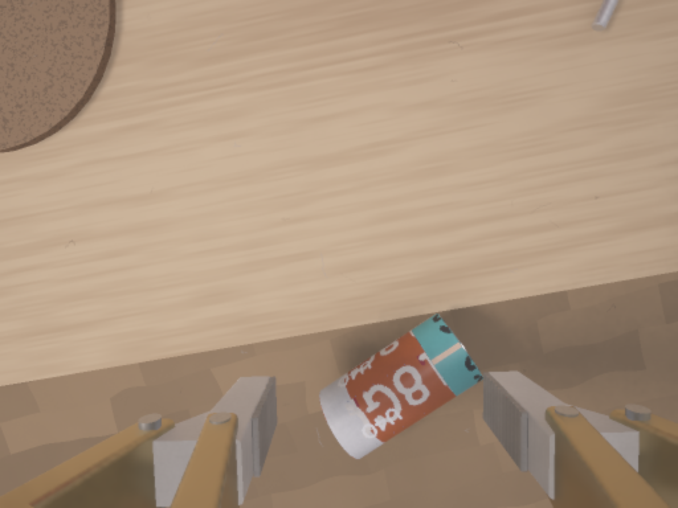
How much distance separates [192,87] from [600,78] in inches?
5.72

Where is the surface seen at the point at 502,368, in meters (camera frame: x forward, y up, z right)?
(0.156, -0.043, 0.061)

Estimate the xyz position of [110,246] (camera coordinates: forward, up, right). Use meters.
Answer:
(0.157, 0.003, -0.087)

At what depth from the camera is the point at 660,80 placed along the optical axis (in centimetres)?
14.4

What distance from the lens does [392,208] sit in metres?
0.152

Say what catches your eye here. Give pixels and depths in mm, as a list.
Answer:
- battery [397, 386]: 130 mm

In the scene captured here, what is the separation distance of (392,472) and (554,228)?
0.363ft

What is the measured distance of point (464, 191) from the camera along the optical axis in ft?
0.492

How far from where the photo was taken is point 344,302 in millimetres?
155

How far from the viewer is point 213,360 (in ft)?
0.524

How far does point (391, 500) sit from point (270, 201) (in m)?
0.124

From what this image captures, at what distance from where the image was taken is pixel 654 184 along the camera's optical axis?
14.7 centimetres

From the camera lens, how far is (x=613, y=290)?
15.2 cm

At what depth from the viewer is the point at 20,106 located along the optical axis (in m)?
0.150

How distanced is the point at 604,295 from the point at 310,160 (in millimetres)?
119
